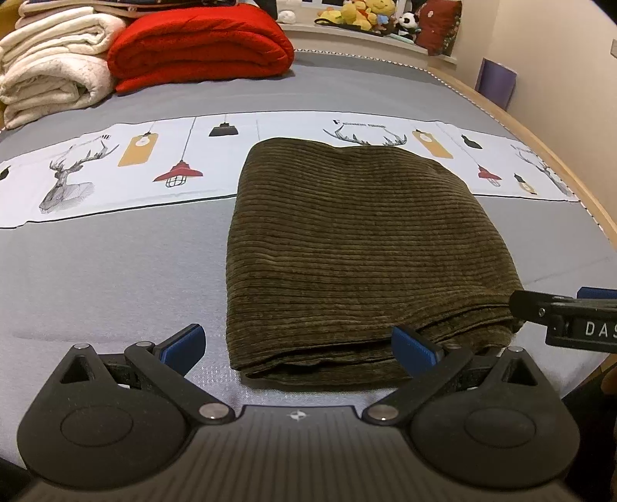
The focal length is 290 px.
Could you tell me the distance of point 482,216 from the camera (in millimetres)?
292

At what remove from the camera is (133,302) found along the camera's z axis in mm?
266

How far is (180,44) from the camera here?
2.019ft

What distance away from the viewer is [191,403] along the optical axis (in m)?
0.062

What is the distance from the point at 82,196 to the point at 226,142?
280 millimetres

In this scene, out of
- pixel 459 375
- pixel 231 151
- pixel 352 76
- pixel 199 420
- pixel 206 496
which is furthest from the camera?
pixel 352 76

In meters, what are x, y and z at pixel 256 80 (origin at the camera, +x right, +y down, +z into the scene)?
(-0.136, -0.550, 0.766)

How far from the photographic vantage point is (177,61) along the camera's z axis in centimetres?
68.3

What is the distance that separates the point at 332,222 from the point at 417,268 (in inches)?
3.70

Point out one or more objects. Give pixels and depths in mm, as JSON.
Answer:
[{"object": "red quilt", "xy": [201, 46], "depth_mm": 648}]

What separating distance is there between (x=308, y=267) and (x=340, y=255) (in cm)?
3.4

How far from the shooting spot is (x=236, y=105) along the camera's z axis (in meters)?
0.621

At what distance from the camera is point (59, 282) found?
0.872ft

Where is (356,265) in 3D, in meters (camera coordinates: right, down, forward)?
(0.050, 0.007, 0.249)

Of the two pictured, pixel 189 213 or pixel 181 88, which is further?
pixel 181 88

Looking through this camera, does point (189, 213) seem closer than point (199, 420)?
No

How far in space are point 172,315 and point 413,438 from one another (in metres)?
0.263

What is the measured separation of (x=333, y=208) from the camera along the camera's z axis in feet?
0.942
